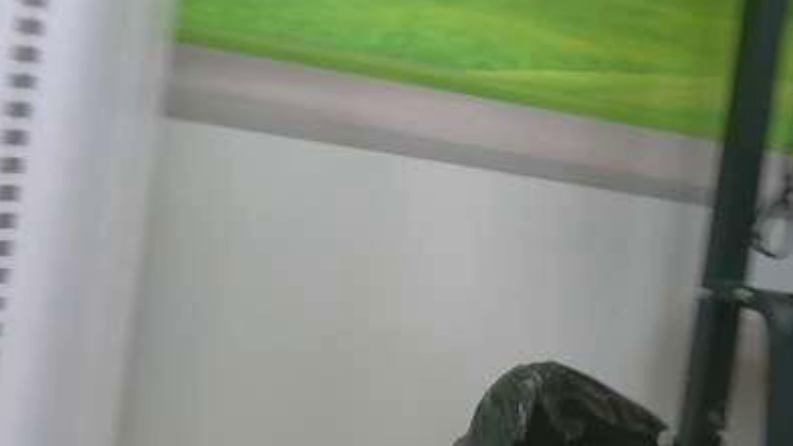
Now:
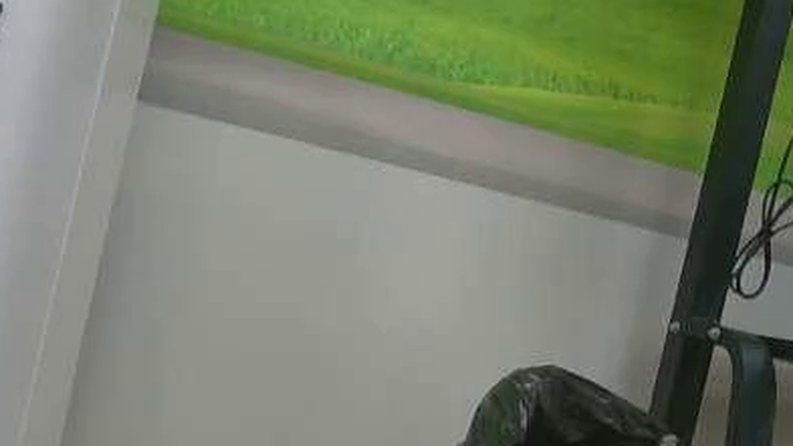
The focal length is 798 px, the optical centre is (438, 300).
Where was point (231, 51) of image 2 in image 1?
[243, 59]
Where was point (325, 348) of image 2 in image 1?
[360, 342]
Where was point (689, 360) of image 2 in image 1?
[719, 324]
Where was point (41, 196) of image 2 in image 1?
[86, 204]
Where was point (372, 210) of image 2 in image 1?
[394, 204]
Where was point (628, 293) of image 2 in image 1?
[654, 265]
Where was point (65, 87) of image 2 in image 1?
[100, 98]
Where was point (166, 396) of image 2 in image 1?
[209, 402]
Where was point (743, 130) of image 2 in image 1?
[755, 91]
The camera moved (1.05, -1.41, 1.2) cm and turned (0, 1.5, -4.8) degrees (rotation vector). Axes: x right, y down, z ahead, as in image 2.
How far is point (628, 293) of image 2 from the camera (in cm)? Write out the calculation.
Same point in image 1: (654, 265)
Lens distortion: small
With the camera's turn undone = (654, 265) rotated by (0, -1.5, 4.8) degrees = (634, 282)
Parallax in y = 282 - 293 = -11 px
Pixels from centre = 282 - 300 = -18 px
Depth = (focal length * move down - pixels from centre * move ahead) / parallax = (798 * (-1.41) - (-18) * 1.2) / (-11) = (-1125.18 - (-21.6)) / (-11) = -1103.58 / (-11) = 100.3 cm
